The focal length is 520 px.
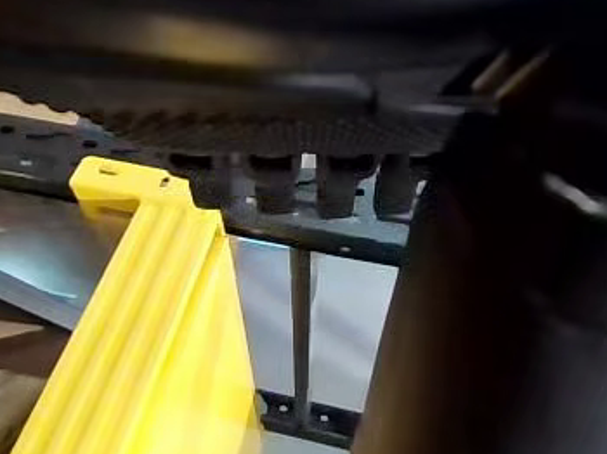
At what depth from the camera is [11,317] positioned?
483mm

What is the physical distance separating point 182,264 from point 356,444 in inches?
8.25

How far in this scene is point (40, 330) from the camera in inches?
18.52

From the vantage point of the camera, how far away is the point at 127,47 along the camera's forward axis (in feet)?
0.166

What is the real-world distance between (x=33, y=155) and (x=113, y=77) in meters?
0.310

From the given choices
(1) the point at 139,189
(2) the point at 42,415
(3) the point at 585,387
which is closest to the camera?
(3) the point at 585,387

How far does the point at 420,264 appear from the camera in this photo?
0.203ft

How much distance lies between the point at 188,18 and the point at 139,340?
0.218 metres

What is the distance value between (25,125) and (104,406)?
0.689 feet

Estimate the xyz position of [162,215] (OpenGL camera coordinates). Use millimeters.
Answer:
(-79, 5, -291)

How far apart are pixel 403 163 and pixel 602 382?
4.5 cm

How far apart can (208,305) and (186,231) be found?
0.145 ft

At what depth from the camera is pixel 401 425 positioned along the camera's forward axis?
0.199ft

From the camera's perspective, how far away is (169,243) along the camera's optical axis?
280 mm

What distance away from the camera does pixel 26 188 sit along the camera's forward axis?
12.43 inches

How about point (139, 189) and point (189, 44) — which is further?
point (139, 189)

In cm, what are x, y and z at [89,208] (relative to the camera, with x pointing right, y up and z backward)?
(-12.6, 1.0, -30.6)

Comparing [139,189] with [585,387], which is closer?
[585,387]

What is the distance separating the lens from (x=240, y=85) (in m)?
0.054

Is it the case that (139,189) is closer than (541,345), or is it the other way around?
(541,345)

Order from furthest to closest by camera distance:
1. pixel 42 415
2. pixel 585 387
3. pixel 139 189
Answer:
1. pixel 139 189
2. pixel 42 415
3. pixel 585 387

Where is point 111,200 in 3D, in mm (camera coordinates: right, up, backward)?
(-111, 15, -302)

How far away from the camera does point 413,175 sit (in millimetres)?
84
